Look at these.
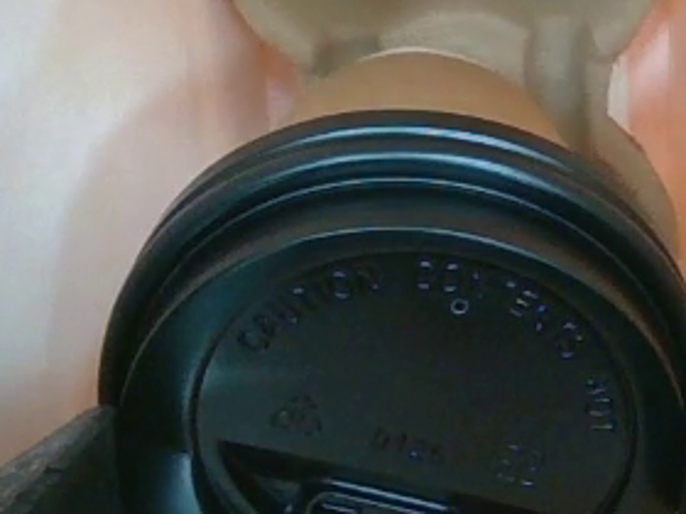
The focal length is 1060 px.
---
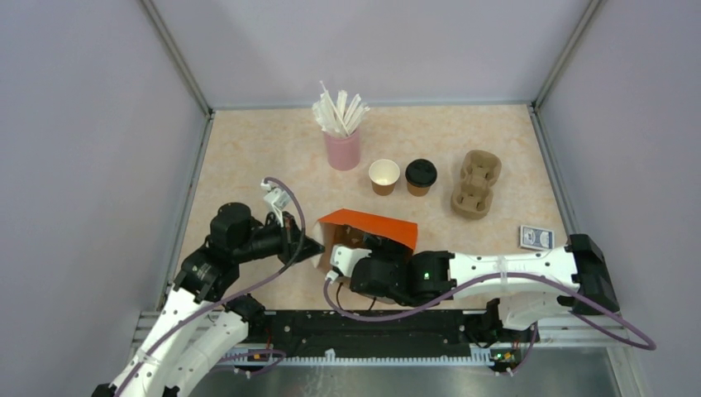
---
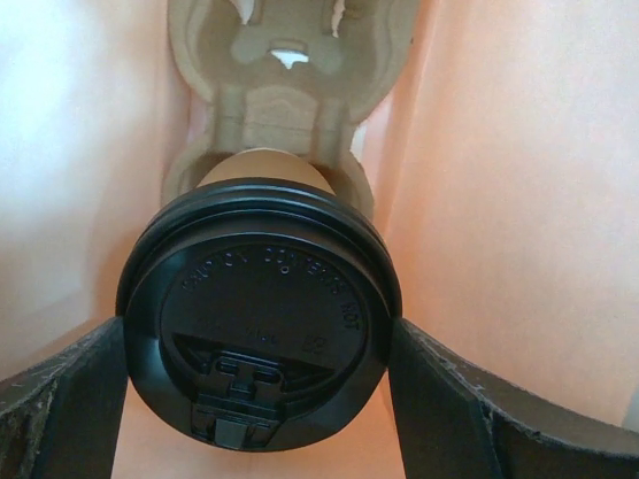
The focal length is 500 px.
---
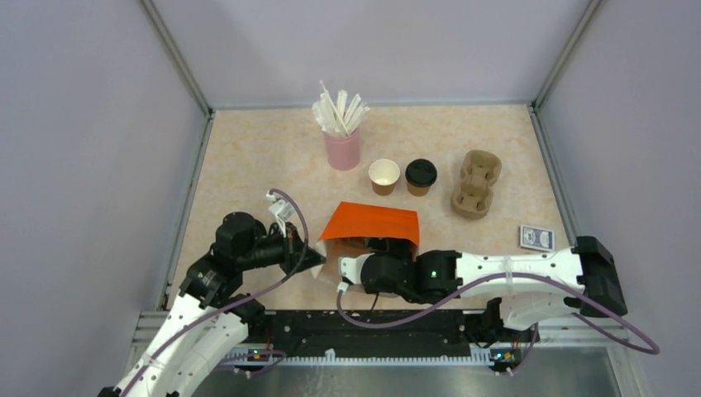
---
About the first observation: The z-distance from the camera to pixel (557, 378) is 0.132 metres.
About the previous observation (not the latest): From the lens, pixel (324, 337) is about 0.140 metres away.
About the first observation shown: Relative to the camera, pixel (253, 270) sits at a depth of 0.130 metres.
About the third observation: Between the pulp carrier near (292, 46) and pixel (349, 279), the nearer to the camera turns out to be pixel (349, 279).
